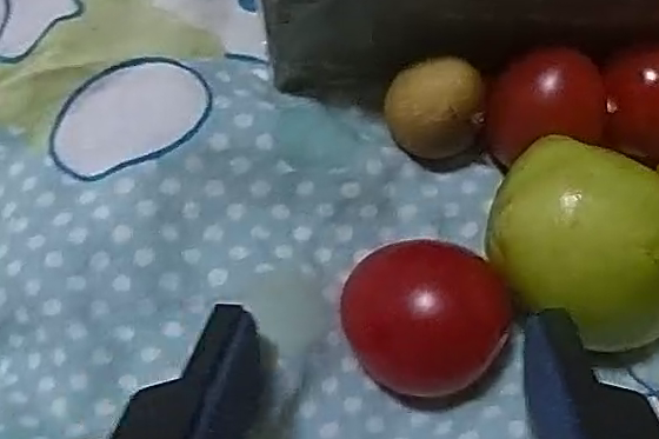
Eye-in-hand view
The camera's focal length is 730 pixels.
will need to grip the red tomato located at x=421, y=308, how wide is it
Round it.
The width of the red tomato located at x=421, y=308 is 3 centimeters.
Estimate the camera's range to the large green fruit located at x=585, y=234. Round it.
Relative to the camera, the large green fruit located at x=585, y=234 sits at a depth of 13 centimeters.
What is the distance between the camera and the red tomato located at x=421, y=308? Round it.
The red tomato located at x=421, y=308 sits 12 centimeters from the camera.
